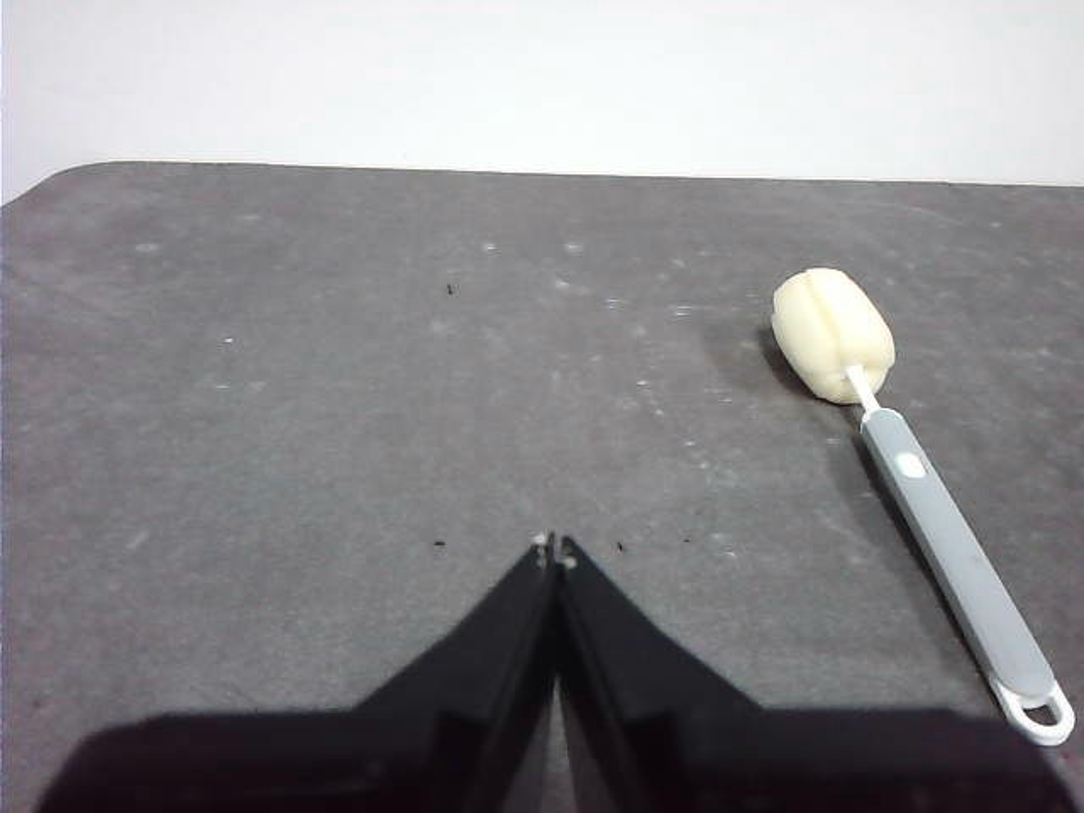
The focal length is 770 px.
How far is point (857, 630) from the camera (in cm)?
27.8
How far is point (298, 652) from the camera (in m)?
0.26
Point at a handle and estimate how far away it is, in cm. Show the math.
Pixel: (1000, 636)
Edge pixels: (942, 588), (990, 563)
Size in the image = sqrt((990 - 942)^2 + (588 - 563)^2) = 54 px
Actual size: about 2.0 cm
Distance from the camera = focal length * actual size / size in the image = 770 * 2.0 / 54 = 28.5 cm
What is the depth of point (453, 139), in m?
0.70
